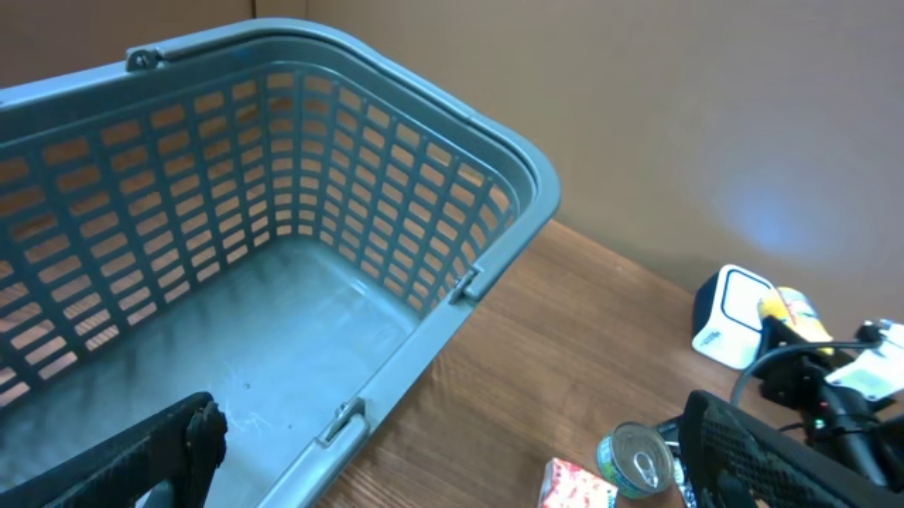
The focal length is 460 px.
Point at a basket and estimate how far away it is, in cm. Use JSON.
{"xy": [274, 210], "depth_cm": 51.2}
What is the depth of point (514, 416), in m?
0.52
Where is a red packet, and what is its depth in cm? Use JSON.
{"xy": [575, 488], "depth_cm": 44.7}
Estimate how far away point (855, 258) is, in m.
0.62
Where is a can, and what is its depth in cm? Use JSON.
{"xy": [636, 459], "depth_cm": 48.8}
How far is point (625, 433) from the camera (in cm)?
50.3
